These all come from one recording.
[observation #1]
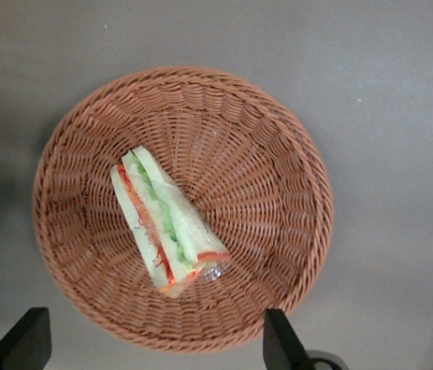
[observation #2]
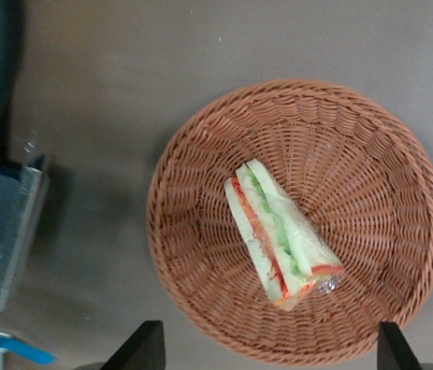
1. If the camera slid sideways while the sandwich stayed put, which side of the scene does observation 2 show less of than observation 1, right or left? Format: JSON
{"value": "right"}
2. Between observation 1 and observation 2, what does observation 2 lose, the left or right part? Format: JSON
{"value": "right"}
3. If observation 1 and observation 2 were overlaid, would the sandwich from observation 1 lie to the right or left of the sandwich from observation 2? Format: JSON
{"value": "left"}
